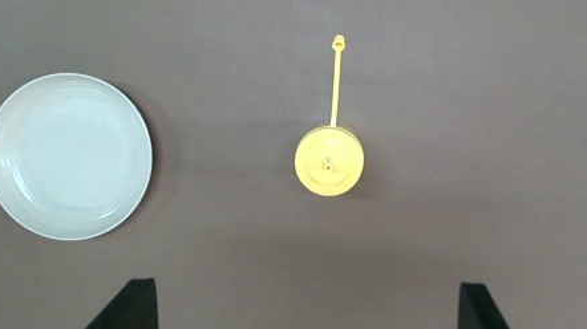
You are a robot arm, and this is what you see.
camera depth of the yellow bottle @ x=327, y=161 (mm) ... 452
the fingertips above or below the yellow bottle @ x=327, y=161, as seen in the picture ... below
